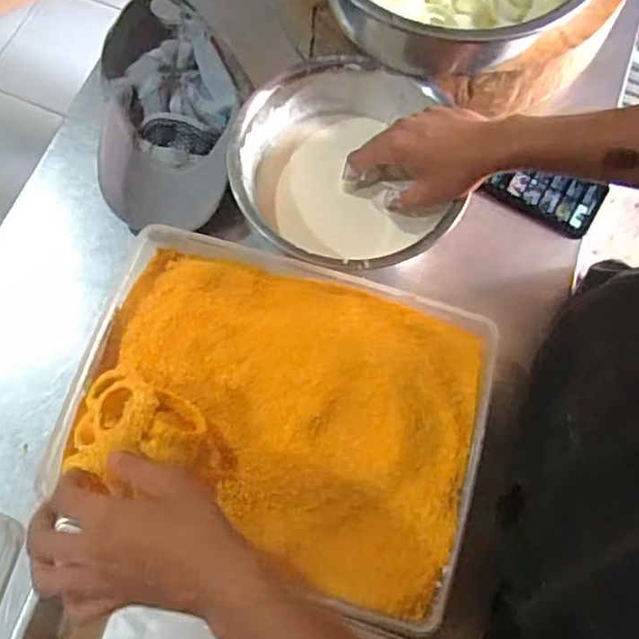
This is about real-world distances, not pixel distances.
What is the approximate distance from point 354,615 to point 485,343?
0.27m

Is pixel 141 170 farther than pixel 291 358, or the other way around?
pixel 141 170

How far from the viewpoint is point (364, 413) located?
57.4cm

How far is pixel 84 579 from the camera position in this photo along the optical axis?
1.375 ft

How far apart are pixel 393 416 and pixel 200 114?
1.342 feet

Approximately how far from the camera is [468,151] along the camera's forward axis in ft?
1.94

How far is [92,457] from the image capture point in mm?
499

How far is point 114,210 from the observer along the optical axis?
25.95 inches

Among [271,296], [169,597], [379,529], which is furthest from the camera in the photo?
[271,296]

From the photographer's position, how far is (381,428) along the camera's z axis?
1.850 feet

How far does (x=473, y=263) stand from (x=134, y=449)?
1.361 ft

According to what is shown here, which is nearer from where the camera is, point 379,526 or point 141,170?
point 379,526

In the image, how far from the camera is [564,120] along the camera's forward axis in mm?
557

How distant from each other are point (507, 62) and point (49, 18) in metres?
1.62

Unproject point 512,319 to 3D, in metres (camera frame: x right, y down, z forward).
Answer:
(0.200, -0.001, 0.688)

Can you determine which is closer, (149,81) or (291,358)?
(291,358)

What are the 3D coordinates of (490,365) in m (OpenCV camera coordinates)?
(0.158, 0.043, 0.613)

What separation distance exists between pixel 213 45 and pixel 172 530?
536 millimetres

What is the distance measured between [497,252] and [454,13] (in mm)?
250

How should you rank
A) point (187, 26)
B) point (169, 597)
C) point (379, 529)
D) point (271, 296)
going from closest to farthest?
point (169, 597) < point (379, 529) < point (271, 296) < point (187, 26)

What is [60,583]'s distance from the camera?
42.0 centimetres

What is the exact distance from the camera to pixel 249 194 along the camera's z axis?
62.6cm

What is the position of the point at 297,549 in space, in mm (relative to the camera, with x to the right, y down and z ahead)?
(-21, 203, 564)
